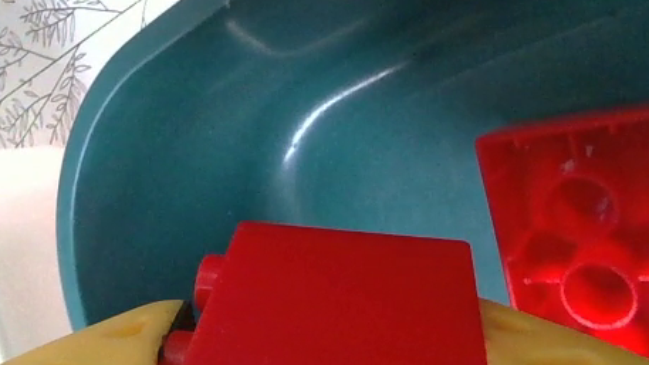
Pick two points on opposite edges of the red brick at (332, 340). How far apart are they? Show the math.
Real size ~ 3.6 cm
Edges: (191, 340), (483, 340)
Size in pixels = 483 - 191 = 292 px
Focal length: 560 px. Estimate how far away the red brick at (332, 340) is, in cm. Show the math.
Distance from the camera = focal length * real size / size in pixels = 560 * 3.6 / 292 = 6.9 cm
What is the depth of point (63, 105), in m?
0.22
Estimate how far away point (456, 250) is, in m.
0.08
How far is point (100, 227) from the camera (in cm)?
11.5
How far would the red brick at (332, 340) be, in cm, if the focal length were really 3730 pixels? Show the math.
Distance from the camera = focal length * real size / size in pixels = 3730 * 3.6 / 292 = 46.0 cm
